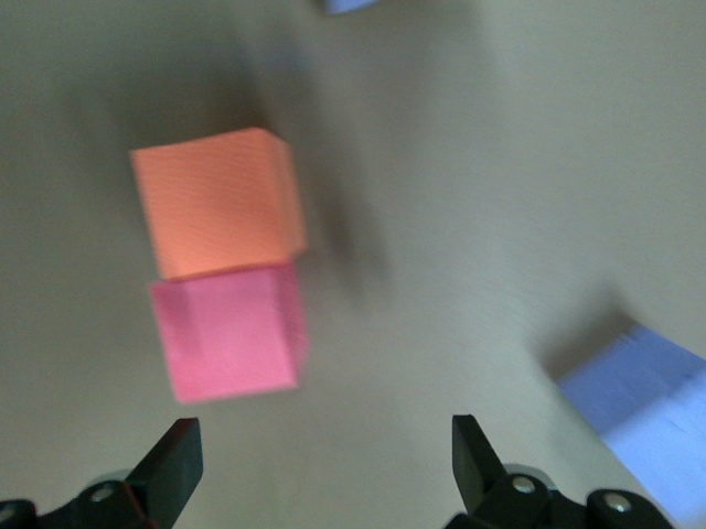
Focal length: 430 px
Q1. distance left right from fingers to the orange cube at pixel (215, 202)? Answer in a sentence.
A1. Measured left/right from the fingertips, the orange cube at pixel (215, 202) sits 5.0cm to the left.

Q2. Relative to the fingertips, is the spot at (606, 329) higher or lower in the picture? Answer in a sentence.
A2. The spot at (606, 329) is higher in the picture.

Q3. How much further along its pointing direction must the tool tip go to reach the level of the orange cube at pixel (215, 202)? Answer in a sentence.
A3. In the gripper's forward direction, the gap from the tips to the orange cube at pixel (215, 202) measures 3.3cm.

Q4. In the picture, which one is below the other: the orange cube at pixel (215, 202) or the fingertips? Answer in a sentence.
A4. In the picture, the fingertips are below the orange cube at pixel (215, 202).

